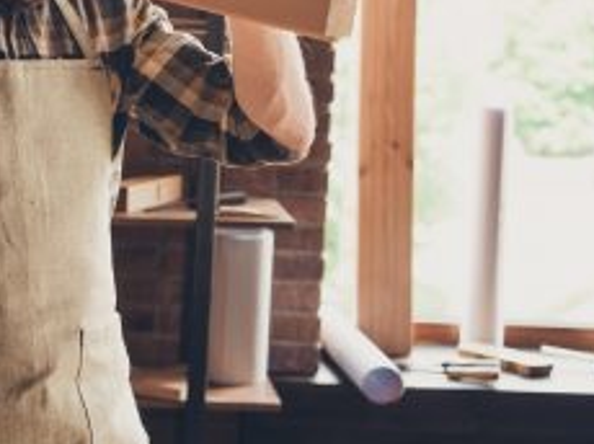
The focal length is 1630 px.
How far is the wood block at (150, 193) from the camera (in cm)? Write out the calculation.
Endpoints: (117, 197), (184, 191)
Real size ≈ 14.7 cm
Apparent size = sqrt((184 - 117)^2 + (197 - 191)^2) = 67 px
Depth = focal length * real size / apparent size = 1630 * 14.7 / 67 = 357.6 cm
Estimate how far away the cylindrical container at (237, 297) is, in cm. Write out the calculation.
Endpoints: (244, 227), (237, 386)
Real size ≈ 36.0 cm
Apparent size = sqrt((244 - 237)^2 + (386 - 227)^2) = 159 px
Depth = focal length * real size / apparent size = 1630 * 36.0 / 159 = 369.1 cm
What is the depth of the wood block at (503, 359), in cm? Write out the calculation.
Endpoints: (458, 349), (553, 369)
Real size ≈ 23.2 cm
Apparent size = sqrt((553 - 458)^2 + (369 - 349)^2) = 97 px
Depth = focal length * real size / apparent size = 1630 * 23.2 / 97 = 389.9 cm
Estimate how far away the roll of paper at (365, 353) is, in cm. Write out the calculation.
Endpoints: (319, 316), (403, 395)
Real size ≈ 26.2 cm
Apparent size = sqrt((403 - 319)^2 + (395 - 316)^2) = 115 px
Depth = focal length * real size / apparent size = 1630 * 26.2 / 115 = 371.4 cm
